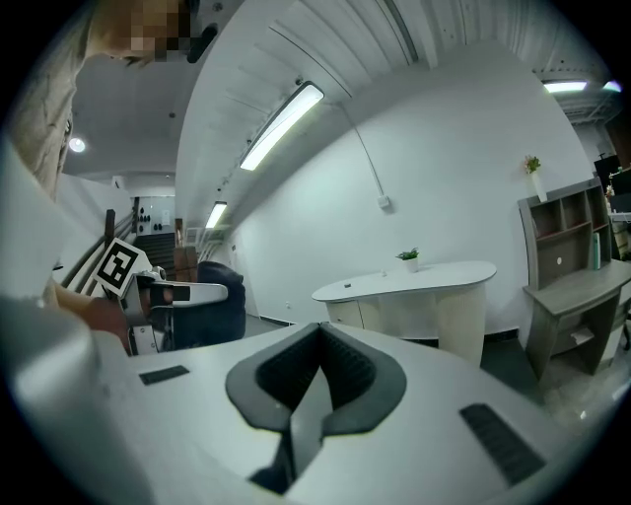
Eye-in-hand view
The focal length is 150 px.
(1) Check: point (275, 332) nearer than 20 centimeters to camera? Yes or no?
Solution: yes
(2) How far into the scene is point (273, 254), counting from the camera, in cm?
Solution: 206.3 centimeters
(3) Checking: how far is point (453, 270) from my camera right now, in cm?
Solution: 62.6 centimeters
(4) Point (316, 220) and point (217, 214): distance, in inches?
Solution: 68.9 inches
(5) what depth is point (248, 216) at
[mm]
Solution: 2398 millimeters
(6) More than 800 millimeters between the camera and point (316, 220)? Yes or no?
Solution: yes
